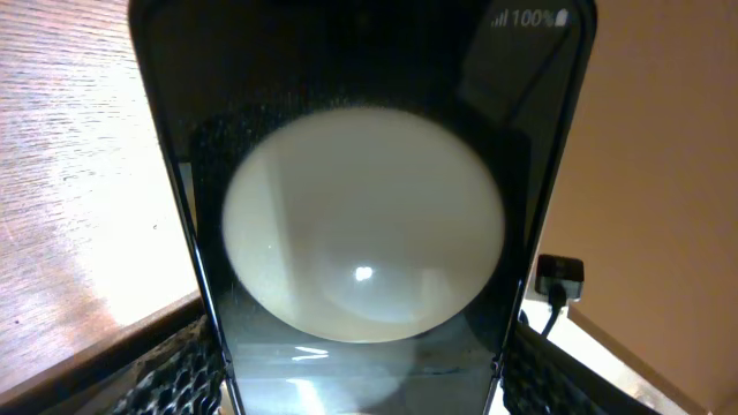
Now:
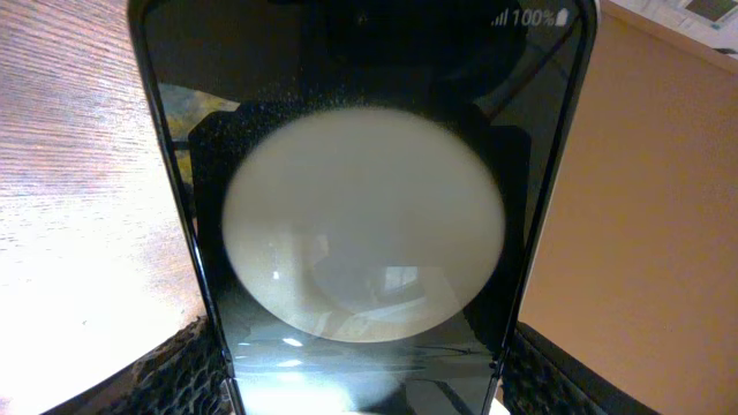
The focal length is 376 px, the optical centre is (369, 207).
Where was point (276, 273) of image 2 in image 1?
moved
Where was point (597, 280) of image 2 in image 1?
[682, 186]
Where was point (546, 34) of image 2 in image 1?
on the gripper
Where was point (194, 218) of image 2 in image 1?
on the gripper
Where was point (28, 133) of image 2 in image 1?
out of view
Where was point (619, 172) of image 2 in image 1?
[720, 55]
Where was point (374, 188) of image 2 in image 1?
moved
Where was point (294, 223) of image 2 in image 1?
moved
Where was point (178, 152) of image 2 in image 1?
moved
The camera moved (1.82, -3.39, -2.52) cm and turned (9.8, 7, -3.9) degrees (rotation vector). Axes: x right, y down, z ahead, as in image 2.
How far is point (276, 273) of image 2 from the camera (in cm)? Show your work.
Match in image 1: it moved, so can't triangulate
Depth by eye ≈ 8.0 cm
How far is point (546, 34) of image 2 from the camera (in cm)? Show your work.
Match in image 1: it moves with the camera, so can't triangulate
Depth by eye ≈ 5.9 cm
